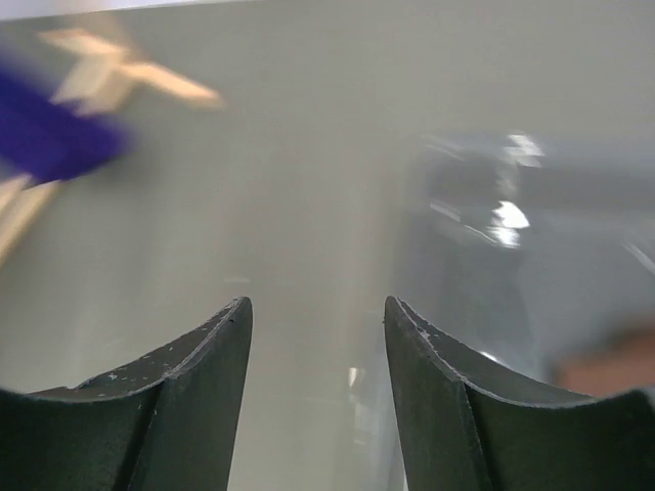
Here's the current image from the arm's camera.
Estimate the distance from the camera to point (332, 440). Measure in cm.
38.5

Measure how much further back point (43, 49) is relative to point (406, 350). Measure in cm.
48.4

Are the camera and point (180, 460) less than 20 centimetres apart? Answer yes or no.
yes

Length of the straight line joining point (144, 253) and point (406, 350) (cm)?
43.7

Estimate depth: point (635, 91). Measure in cm.
44.4

Distance, point (43, 49) to point (332, 440) (cm)?
67.7

At what distance from the camera does point (144, 253) appear (cm)?
47.3

